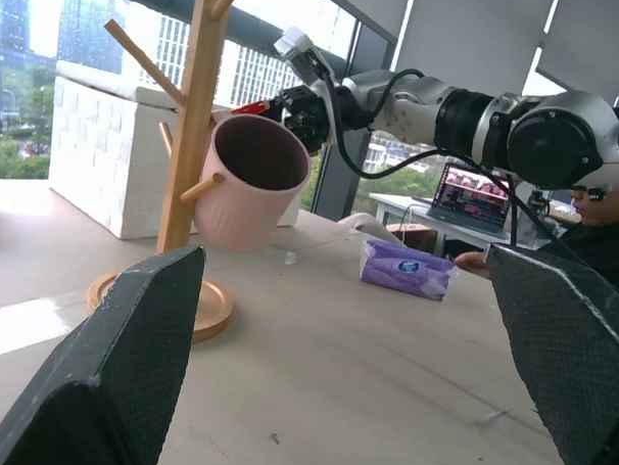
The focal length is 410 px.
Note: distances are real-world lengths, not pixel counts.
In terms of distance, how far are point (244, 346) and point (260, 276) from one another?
6.47 inches

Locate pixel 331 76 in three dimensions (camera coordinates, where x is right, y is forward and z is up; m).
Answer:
(0.023, 0.421, 0.164)

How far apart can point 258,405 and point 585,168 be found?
1.030 feet

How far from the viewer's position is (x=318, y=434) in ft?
0.877

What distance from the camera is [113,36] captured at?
0.926ft

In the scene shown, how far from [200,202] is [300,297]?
0.628ft

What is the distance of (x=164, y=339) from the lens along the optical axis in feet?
0.245

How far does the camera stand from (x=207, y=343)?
33.9 centimetres

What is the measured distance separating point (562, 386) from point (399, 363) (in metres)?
0.324

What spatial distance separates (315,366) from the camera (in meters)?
0.345

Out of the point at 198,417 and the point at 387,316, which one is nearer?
the point at 198,417

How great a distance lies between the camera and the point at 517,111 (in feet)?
1.171

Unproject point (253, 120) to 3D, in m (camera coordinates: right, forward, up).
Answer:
(-0.046, 0.338, 0.094)

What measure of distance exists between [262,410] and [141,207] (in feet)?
1.121

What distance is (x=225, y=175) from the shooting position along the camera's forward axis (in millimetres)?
297

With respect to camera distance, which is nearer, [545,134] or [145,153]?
[545,134]

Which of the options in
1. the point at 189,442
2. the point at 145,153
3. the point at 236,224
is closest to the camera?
the point at 189,442

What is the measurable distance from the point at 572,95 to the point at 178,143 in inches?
13.02

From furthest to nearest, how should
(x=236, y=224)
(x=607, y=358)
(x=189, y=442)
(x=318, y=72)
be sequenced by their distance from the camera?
1. (x=318, y=72)
2. (x=236, y=224)
3. (x=189, y=442)
4. (x=607, y=358)

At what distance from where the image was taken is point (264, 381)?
30.8 centimetres

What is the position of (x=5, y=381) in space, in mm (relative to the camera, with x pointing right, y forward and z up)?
(-188, 246, -93)

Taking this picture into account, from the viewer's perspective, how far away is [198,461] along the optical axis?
0.738 feet
